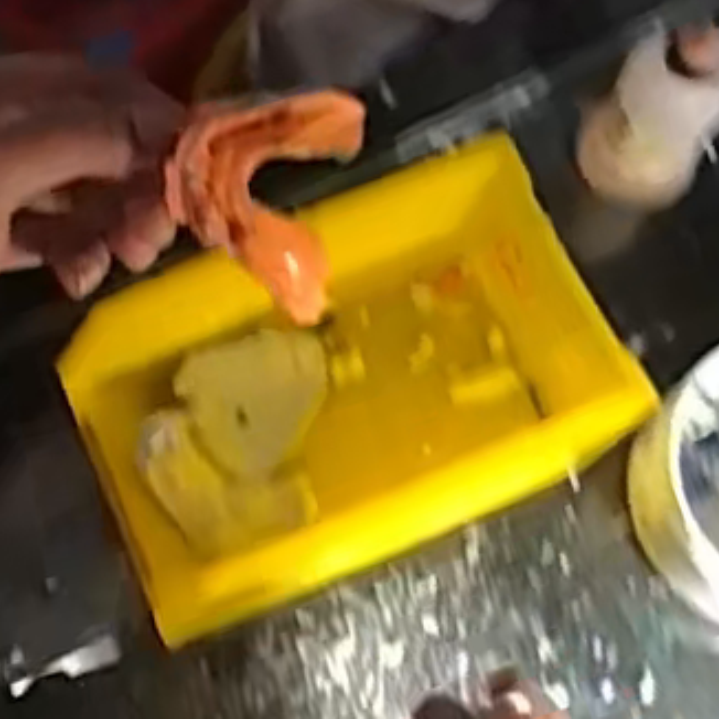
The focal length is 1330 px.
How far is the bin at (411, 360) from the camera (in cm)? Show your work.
Opposite edges: (99, 485), (582, 280)
Actual size ≈ 18.1 cm
Apparent size = √((582 - 99)² + (485 - 280)²) = 525 px
Depth = focal length · actual size / apparent size = 1330 · 18.1 / 525 = 45.9 cm
